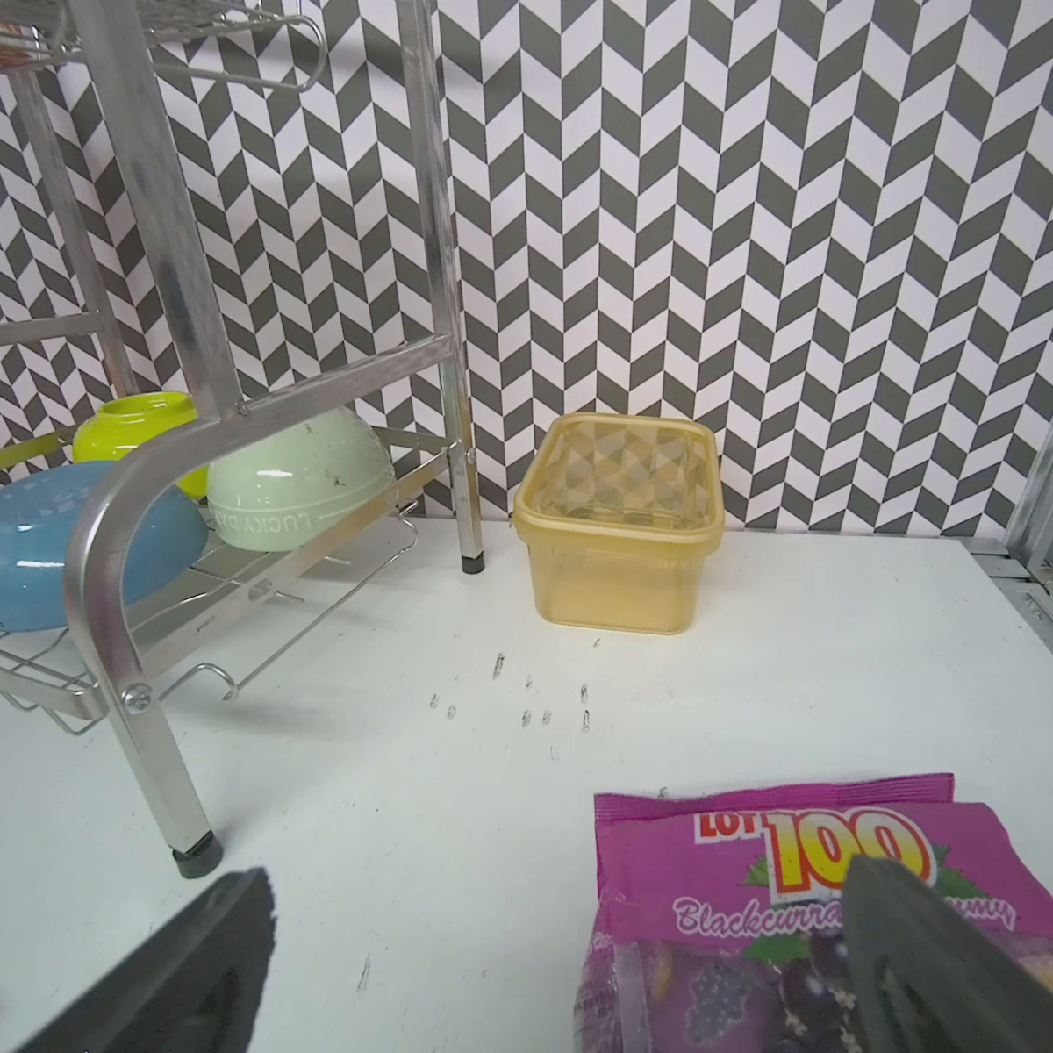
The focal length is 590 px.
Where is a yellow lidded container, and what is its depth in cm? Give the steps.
Pixel: (619, 538)
Edge pixels: (512, 513), (723, 531)
Span in pixels = sqrt((723 - 512)^2 + (531 - 513)^2) = 212 px
Real span: about 10.8 cm
Depth = focal length * real span / span in pixels = 590 * 10.8 / 212 = 30.1 cm
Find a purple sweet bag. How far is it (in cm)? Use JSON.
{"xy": [769, 911], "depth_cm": 16.7}
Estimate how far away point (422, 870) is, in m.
0.237
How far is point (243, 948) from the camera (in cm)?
8.5
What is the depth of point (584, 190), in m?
0.383
